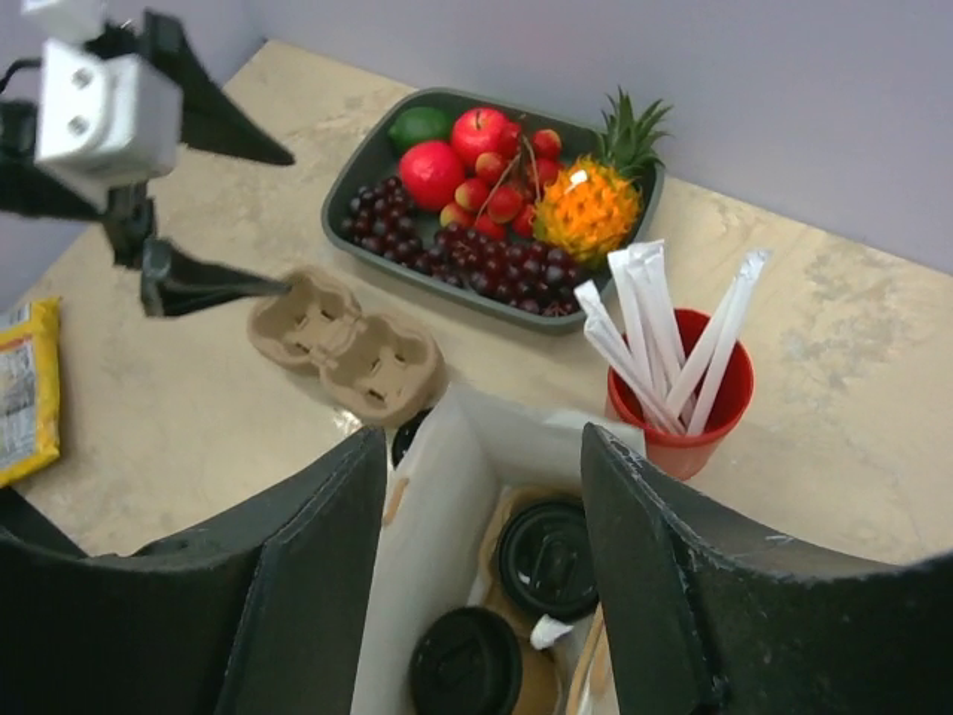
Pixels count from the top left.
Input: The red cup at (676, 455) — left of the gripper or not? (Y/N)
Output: N
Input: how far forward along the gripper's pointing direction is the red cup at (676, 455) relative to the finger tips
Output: 15.8 centimeters
